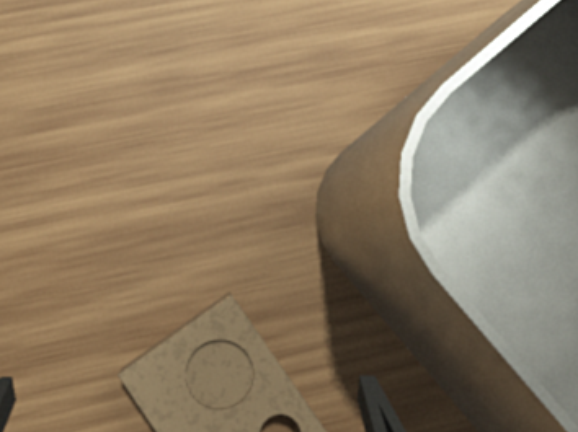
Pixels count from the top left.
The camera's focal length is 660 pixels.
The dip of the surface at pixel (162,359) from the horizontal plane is 1°.
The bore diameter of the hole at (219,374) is 1.2 inches.
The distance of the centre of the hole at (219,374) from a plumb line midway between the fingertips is 1.0 inches.
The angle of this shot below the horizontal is 82°.
